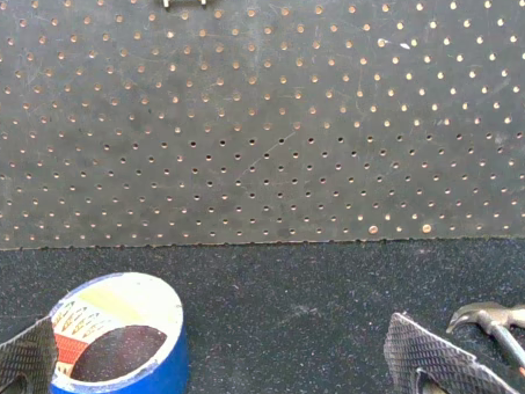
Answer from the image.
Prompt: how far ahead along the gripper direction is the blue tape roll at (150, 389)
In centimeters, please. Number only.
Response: 6

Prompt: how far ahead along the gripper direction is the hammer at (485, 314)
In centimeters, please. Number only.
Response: 13

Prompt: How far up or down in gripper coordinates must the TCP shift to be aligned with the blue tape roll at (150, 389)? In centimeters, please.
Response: down by 11

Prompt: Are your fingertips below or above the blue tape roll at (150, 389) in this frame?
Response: above

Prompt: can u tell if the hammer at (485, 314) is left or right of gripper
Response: right

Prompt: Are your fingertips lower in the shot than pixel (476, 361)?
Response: no

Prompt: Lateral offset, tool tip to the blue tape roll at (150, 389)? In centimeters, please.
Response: left by 4

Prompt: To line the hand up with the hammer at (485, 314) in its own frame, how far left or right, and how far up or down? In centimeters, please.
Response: right by 18, then down by 12

